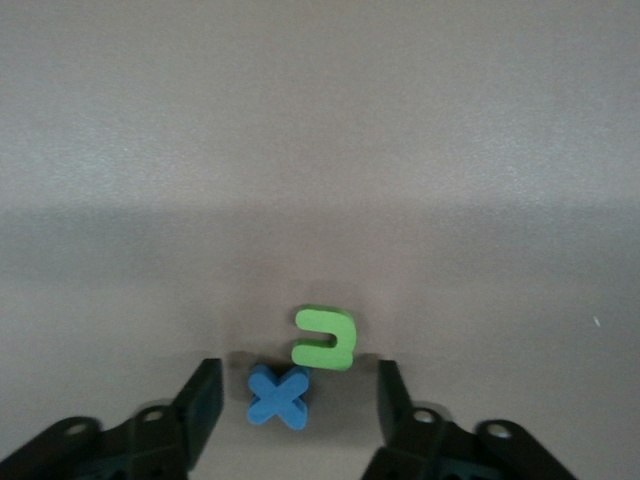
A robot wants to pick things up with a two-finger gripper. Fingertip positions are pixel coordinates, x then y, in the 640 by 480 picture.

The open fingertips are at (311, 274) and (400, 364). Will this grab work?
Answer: No

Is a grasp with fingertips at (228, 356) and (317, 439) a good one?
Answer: Yes

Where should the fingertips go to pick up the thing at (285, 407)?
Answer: [[293, 448], [298, 276]]

